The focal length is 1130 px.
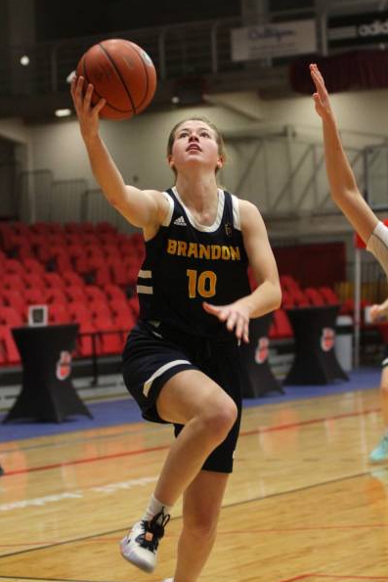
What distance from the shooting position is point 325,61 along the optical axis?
2022 centimetres

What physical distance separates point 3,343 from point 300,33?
10244mm

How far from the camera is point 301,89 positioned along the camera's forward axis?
20.5 m

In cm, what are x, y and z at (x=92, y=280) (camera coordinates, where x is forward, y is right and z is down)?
(1850, -167, -18)

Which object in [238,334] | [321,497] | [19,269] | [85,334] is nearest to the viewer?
[238,334]

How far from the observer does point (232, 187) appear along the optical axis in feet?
76.7

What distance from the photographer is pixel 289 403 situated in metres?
14.0

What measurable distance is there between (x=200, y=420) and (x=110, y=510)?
3530mm

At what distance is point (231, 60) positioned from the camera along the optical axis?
2180 centimetres

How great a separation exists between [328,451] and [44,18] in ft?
62.3

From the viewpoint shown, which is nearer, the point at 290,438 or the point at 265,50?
the point at 290,438

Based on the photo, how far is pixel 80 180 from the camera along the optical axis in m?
24.8

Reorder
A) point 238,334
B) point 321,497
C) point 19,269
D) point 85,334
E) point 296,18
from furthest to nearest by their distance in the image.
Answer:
point 296,18 > point 19,269 > point 85,334 > point 321,497 > point 238,334

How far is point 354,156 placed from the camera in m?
22.4

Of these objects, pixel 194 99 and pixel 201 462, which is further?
pixel 194 99

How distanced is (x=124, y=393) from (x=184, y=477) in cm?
1147

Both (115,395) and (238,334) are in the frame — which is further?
(115,395)

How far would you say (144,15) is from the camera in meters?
28.3

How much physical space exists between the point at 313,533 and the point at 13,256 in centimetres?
1384

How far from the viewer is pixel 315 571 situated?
17.4 ft

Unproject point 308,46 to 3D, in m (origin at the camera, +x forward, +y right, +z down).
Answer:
(21.22, 2.15, -4.59)

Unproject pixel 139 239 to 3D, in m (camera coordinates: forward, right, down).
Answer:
(21.16, -1.03, -0.97)

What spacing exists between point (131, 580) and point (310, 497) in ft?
7.87
